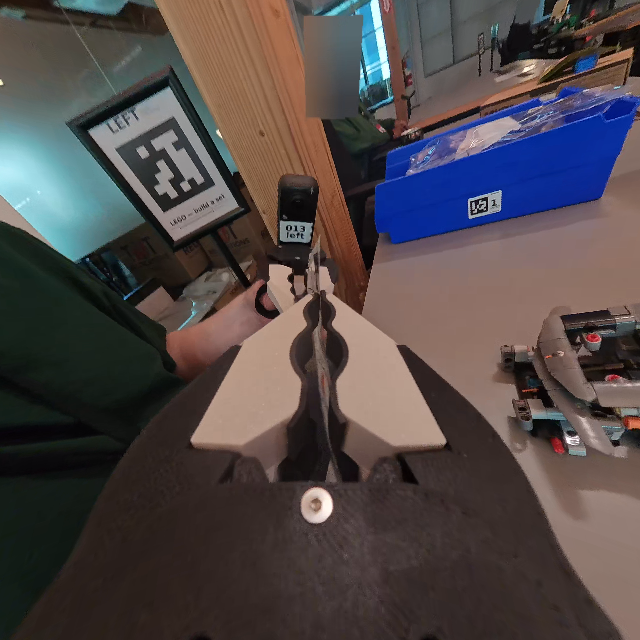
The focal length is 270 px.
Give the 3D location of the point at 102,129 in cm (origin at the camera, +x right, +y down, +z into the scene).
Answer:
(-46.3, -40.6, 57.2)

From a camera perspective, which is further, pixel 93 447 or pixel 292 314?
pixel 93 447

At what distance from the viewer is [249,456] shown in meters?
0.06

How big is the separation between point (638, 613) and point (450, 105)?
84.71 inches

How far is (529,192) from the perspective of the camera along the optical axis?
355 mm

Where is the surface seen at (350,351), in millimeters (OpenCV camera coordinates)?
(11, 11, 93)

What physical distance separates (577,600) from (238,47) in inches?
27.63

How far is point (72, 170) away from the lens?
5.099 ft

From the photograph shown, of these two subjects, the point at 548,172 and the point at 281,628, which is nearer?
the point at 281,628

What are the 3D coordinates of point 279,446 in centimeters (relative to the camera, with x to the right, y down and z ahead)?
(-1.1, 3.3, 6.9)

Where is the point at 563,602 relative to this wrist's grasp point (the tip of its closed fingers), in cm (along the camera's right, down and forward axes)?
(3.7, 5.9, -11.1)

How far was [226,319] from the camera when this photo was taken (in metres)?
0.42

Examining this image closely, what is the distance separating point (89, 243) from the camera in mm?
1744

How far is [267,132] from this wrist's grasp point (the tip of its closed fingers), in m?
0.55

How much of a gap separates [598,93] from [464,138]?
0.14 meters

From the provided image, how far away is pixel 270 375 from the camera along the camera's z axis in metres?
0.08

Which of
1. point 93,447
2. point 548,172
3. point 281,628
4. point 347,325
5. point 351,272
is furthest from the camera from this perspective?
point 351,272

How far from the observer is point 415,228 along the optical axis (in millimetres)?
425

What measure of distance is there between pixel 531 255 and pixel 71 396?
1.591 feet

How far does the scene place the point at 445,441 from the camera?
65mm

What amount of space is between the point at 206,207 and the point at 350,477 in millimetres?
724

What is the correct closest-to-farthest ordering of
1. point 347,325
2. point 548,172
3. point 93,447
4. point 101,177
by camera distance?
1. point 347,325
2. point 93,447
3. point 548,172
4. point 101,177

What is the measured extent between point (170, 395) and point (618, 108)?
1.988ft

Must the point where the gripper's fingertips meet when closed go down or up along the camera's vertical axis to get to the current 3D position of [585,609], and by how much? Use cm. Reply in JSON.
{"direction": "down", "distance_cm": 5.9}

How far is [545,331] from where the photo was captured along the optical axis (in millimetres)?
183

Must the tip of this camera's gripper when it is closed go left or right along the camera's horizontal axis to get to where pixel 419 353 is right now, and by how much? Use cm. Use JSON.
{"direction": "right", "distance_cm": 9.8}
